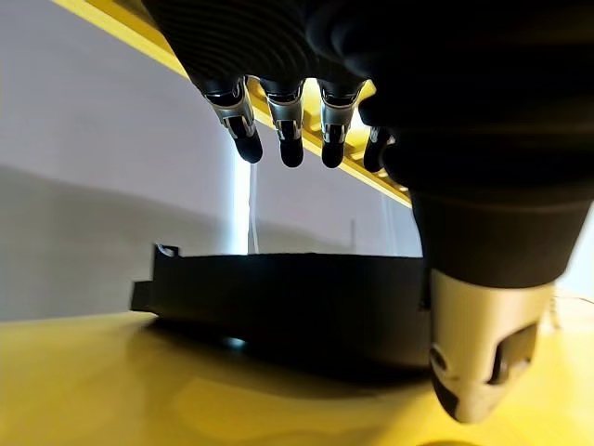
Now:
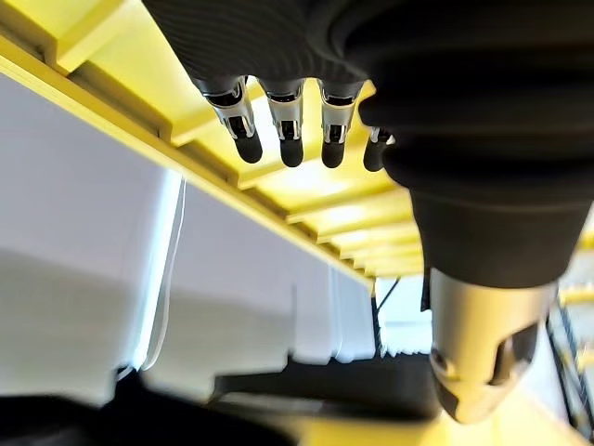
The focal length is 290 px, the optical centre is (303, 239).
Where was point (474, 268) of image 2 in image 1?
on the gripper
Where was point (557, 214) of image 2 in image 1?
on the gripper
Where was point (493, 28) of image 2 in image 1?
on the gripper
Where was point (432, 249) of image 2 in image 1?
on the gripper
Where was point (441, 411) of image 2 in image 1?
hidden
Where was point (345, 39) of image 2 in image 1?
on the gripper
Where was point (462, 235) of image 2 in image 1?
on the gripper
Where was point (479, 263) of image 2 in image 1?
on the gripper
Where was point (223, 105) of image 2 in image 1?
on the gripper
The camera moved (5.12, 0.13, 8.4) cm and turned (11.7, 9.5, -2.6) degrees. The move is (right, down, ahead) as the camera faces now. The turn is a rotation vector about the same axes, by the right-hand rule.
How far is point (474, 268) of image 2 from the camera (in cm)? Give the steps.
In image 1: it moves with the camera, so can't triangulate
Depth by eye ≈ 6.2 cm
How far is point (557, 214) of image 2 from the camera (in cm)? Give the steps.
In image 1: it moves with the camera, so can't triangulate
Depth by eye ≈ 5.1 cm
